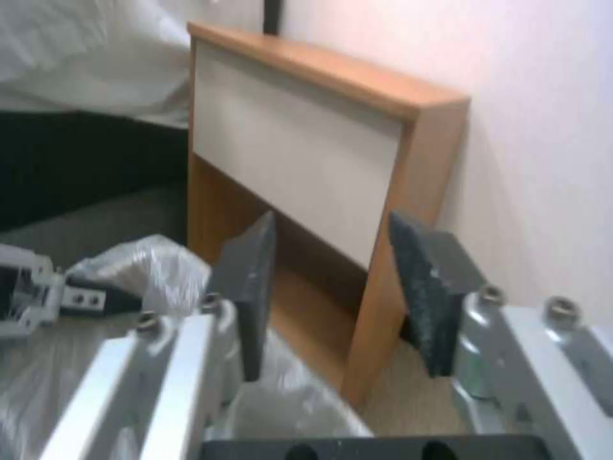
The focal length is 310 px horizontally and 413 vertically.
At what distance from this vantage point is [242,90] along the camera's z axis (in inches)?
18.54

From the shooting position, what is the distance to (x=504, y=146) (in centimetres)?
55.9

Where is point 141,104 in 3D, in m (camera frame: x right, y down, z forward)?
(-0.289, -0.164, 0.538)

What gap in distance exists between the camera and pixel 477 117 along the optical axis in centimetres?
57.4

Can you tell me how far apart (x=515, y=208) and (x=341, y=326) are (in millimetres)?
374

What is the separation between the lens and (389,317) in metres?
0.56

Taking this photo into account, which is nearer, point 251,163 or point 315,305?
point 251,163

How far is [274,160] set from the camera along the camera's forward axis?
1.510 ft

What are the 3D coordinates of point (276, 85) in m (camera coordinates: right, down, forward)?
(-0.043, -0.152, 0.434)

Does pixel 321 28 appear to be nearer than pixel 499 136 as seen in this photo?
No

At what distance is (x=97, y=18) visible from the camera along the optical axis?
15.77 inches

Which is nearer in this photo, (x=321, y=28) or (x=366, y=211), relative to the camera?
(x=366, y=211)

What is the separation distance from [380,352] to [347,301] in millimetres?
142

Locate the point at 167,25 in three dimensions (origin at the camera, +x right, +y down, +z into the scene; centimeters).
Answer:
(-24.4, -26.9, 53.9)

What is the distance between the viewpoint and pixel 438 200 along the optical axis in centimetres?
60.7

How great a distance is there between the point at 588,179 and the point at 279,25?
2.231 feet

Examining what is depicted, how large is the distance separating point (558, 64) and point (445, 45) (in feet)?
0.59

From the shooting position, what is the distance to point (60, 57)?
405mm

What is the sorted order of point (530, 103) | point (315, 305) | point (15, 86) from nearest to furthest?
point (15, 86)
point (530, 103)
point (315, 305)

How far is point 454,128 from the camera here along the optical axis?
1.729 feet

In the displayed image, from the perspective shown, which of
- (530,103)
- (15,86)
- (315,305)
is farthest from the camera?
(315,305)

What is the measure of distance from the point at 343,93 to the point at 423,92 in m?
0.16

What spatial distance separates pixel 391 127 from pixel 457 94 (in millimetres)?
276
